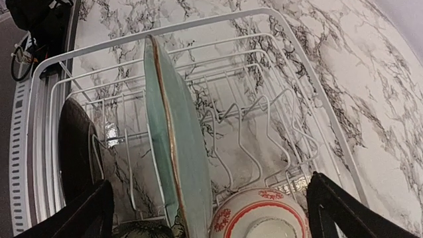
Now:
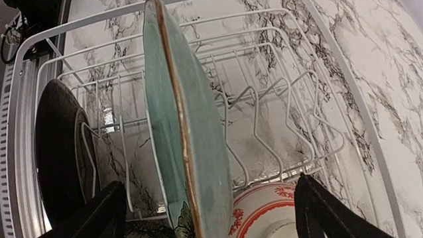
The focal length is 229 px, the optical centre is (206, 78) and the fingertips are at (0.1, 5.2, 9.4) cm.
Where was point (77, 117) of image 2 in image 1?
[90, 129]
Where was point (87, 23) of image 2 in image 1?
[94, 50]
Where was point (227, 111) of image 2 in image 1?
[215, 126]
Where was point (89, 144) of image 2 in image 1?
[98, 154]
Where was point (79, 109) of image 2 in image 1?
[90, 123]
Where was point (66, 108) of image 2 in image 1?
[79, 121]
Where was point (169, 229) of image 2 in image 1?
[167, 228]
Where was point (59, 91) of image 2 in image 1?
[73, 107]
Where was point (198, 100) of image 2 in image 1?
[183, 119]
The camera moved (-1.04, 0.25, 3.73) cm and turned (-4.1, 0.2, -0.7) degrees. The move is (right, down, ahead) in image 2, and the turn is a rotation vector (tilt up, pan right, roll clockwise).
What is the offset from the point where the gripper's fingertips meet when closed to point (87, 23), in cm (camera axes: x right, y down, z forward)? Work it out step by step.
Same point in image 1: (94, 50)
Lens distortion: too large to triangulate
Depth ≈ 20.0 cm
Right of the camera ≈ -11.8 cm
Down from the camera ≈ -5.4 cm
From the fingertips = (right, down, depth) − fingertips = (-11.8, -5.4, 20.0) − (0.1, 5.2, 9.4) = (-11.9, -10.6, 10.6) cm
Would the fingertips close on that exact spot? no
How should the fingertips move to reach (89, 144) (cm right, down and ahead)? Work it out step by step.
Same point in image 1: (98, 154)
Lens distortion: too large to triangulate
Depth ≈ 18.6 cm
Right of the camera ≈ -10.9 cm
Down from the camera ≈ 6.0 cm
From the fingertips = (right, down, depth) − fingertips = (-10.9, 6.0, 18.6) − (0.1, 5.2, 9.4) = (-11.0, 0.8, 9.2) cm
Would the fingertips close on that exact spot? no
